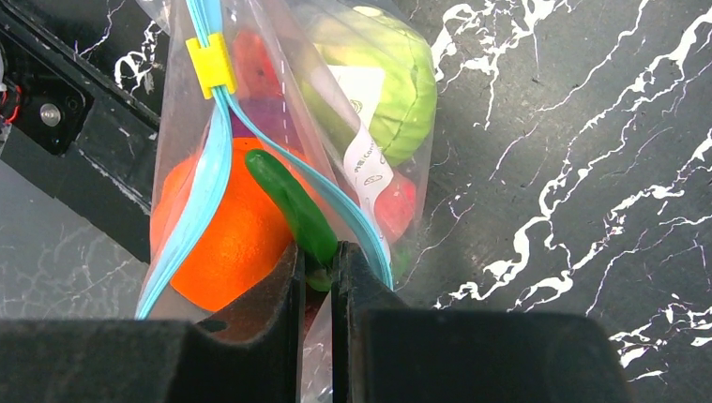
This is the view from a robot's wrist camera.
Q: Check whether the spot at <552, 344> lies at a greater depth than the spot at <636, 255>. Answer yes or no.
A: No
Q: Work out how far the spot at <552, 275> is from the camera's viewpoint.
A: 33.1 centimeters
Q: Along the viewing direction, how far away is the spot at <67, 3>?
A: 33.1 centimeters
Q: Give me the depth of the spot at <618, 136>.
A: 29.7 centimeters
Q: Answer this for the image: the spot at <313, 276> closer to the camera than the spot at <78, 172>? Answer yes or no.
A: Yes
Q: how far is the spot at <552, 344> from the spot at <67, 3> in real life
A: 43.2 centimeters
